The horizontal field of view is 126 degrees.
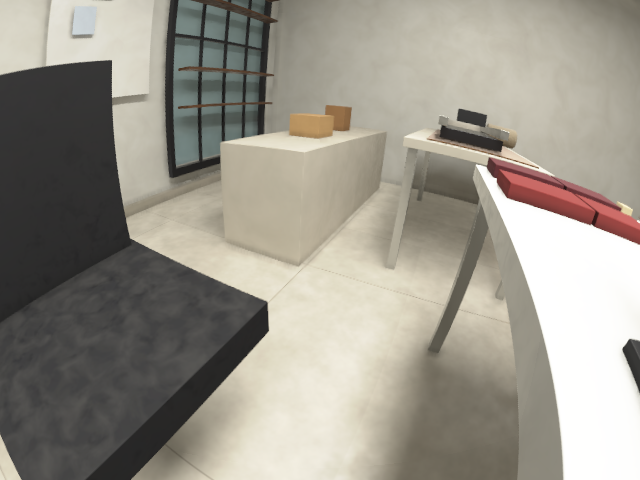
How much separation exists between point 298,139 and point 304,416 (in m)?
1.51

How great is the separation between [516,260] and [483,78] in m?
3.20

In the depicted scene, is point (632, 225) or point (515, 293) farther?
point (632, 225)

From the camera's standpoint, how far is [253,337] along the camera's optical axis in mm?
505

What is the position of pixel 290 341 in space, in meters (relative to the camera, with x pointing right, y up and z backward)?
(-0.121, -0.416, -1.137)

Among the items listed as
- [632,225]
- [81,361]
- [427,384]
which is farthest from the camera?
[427,384]

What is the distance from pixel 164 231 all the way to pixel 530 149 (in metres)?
3.65

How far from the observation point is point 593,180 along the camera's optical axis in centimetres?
224.7

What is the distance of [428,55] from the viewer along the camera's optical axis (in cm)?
260.5

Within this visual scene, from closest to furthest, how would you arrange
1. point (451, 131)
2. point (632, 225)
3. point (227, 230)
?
point (632, 225)
point (451, 131)
point (227, 230)

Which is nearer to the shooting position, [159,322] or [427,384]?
[159,322]

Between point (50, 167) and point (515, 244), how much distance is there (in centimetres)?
81.9

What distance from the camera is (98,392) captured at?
28.9 cm

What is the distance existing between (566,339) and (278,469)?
83.0 centimetres

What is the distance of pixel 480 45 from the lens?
2.30 metres

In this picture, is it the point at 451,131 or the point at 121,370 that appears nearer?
the point at 121,370

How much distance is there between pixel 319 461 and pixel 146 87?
8.668 ft

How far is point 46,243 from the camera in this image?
1.394 ft

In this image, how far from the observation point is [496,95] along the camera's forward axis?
2.47m

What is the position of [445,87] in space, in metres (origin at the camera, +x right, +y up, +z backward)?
(1.382, 1.680, -2.685)

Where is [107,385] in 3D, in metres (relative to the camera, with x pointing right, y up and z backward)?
(-0.309, -0.211, -0.304)

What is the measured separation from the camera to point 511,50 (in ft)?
7.11

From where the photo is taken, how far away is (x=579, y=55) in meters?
1.78
